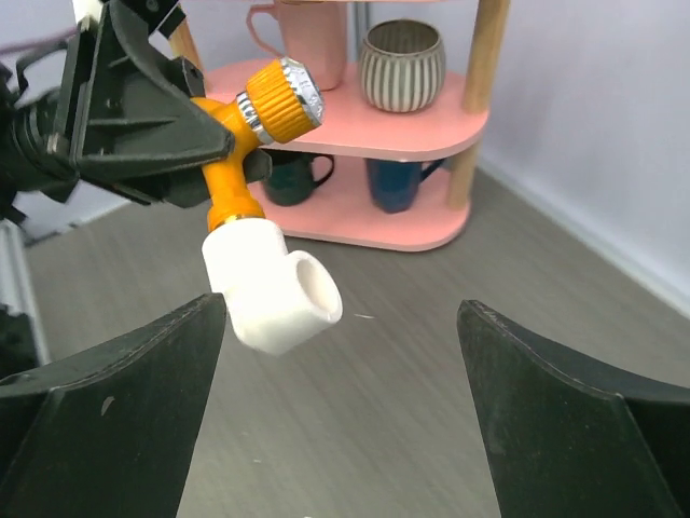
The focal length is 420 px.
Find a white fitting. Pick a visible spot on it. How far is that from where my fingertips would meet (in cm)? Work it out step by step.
Where the fingertips would meet: pixel (338, 309), depth ≈ 14.9 cm
White fitting: pixel (281, 296), depth ≈ 16.3 cm
Ahead = object depth - fingertip depth = 16.3 - 14.9 = 1.4 cm
Right of the fingertips ≈ -2.2 cm
Down from the fingertips ≈ -0.3 cm
Straight-line distance = √(ahead² + right² + down²) = √(1.4² + (-2.2)² + (-0.3)²) = 2.6 cm
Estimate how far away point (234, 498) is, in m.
0.435
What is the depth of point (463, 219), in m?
0.612
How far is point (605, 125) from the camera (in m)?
0.537
